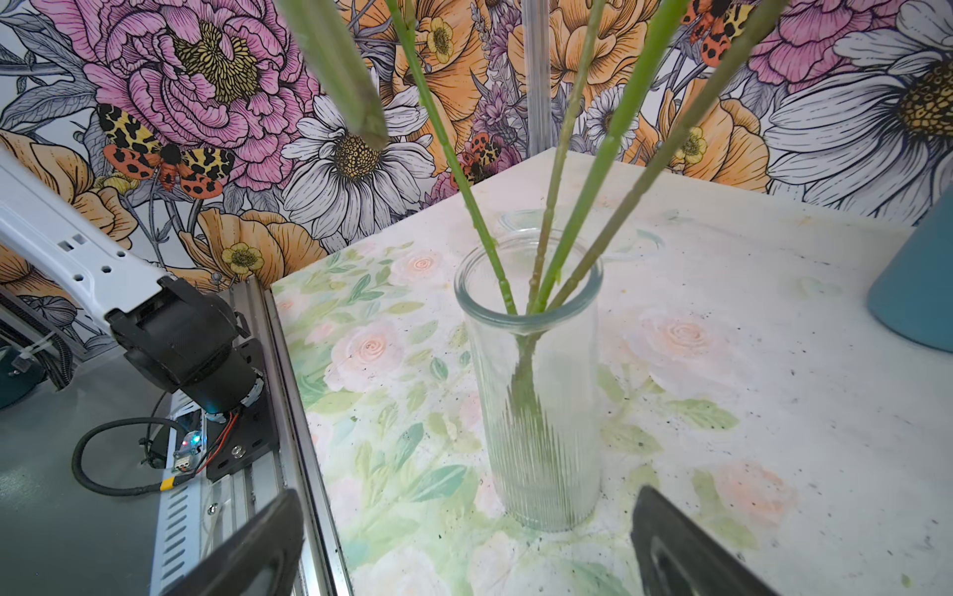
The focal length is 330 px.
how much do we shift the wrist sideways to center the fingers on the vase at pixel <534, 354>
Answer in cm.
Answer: About 3.2 cm right, I think.
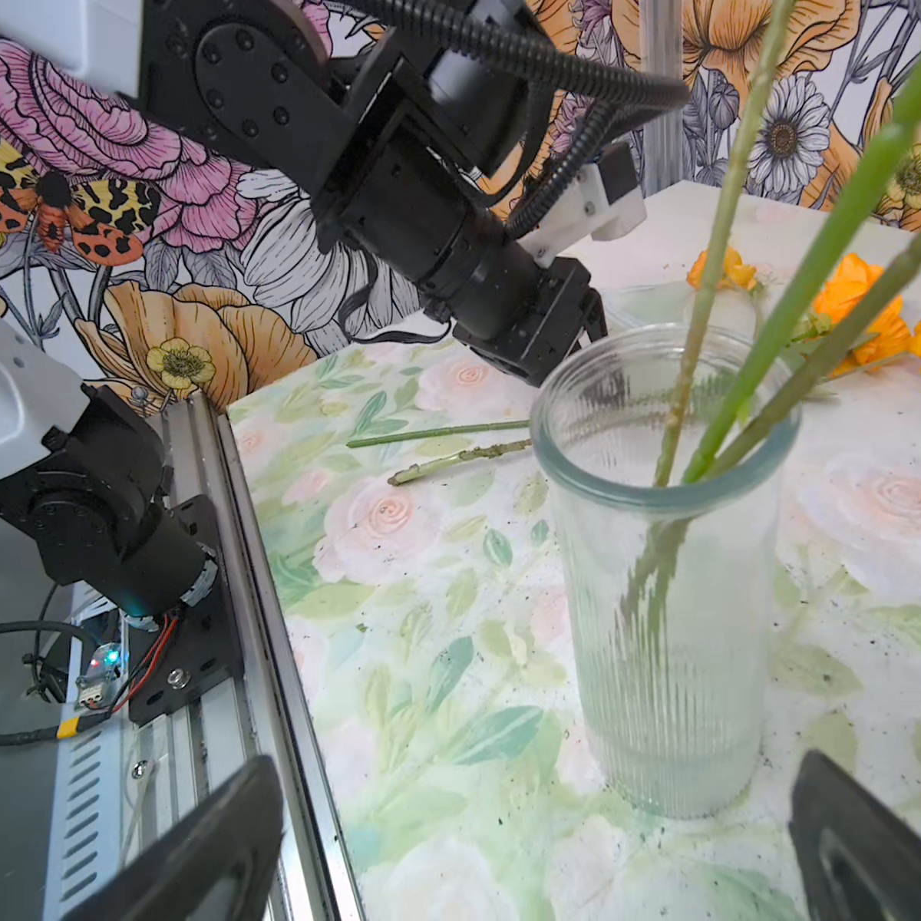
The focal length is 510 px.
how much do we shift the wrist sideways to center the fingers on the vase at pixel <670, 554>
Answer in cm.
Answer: About 3.5 cm right, I think.
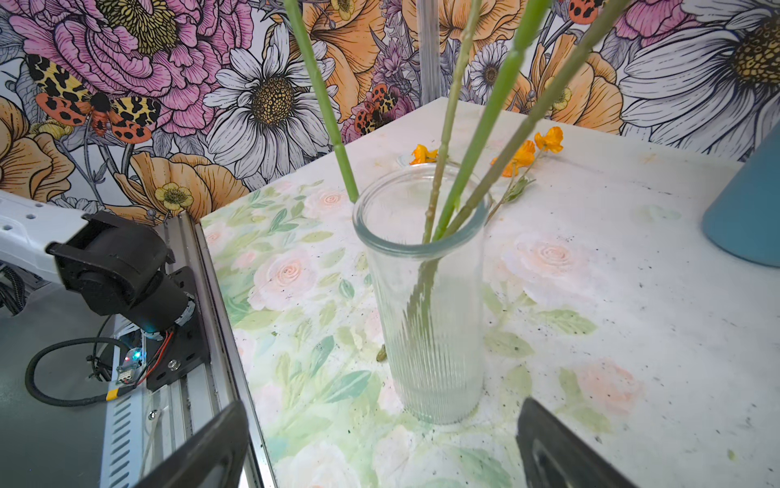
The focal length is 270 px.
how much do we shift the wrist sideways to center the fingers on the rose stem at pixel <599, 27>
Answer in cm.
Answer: About 5.8 cm right, I think.
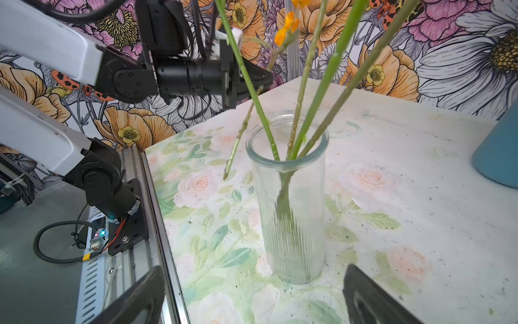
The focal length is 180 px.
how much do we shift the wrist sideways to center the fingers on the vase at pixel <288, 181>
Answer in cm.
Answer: About 2.9 cm right, I think.
